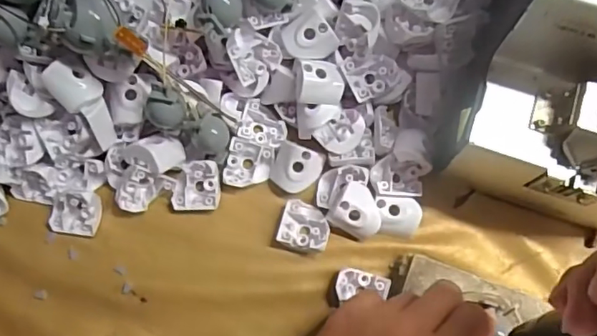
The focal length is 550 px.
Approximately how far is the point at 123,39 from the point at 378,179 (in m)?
0.18

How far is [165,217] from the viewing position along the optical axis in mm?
364

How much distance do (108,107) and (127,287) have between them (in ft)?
0.38

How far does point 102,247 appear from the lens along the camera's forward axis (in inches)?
14.21

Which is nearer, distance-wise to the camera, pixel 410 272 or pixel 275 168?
pixel 410 272

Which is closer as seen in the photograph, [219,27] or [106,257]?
[219,27]

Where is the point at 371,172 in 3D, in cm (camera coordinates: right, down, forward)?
(4.9, 0.3, 36.7)

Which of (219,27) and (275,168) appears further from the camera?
(275,168)

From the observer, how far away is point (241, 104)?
1.236 ft

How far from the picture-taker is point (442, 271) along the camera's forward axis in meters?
0.33

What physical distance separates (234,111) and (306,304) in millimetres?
137

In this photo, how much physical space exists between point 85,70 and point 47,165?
7.2 cm

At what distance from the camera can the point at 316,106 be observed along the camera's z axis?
361mm

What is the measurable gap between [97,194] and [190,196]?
6.3 centimetres

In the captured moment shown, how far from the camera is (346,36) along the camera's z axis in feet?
1.20

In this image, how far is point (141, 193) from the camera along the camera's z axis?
359 mm

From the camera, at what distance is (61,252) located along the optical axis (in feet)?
1.18

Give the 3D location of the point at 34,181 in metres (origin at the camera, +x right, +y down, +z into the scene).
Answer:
(-0.176, 0.009, 0.364)

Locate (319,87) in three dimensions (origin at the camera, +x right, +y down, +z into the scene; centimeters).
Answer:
(1.4, -5.2, 35.6)

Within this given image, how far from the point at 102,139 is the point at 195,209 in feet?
0.24

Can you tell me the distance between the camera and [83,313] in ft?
1.14
